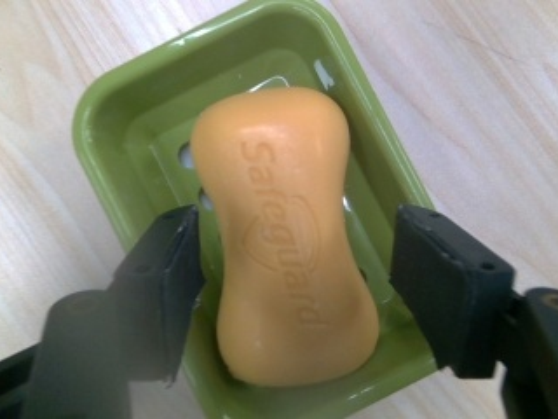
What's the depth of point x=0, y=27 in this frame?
around 0.151 metres
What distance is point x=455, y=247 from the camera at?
around 0.078 metres
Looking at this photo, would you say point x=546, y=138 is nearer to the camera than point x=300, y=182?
no
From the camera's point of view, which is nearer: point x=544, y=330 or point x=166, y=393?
point x=544, y=330
